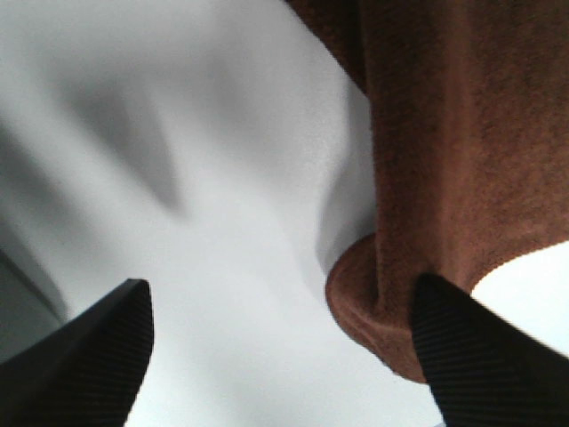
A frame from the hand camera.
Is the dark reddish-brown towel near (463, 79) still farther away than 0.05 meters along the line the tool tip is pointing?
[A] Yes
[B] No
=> [B] No
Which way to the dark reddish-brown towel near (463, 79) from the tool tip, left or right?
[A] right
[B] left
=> [A] right
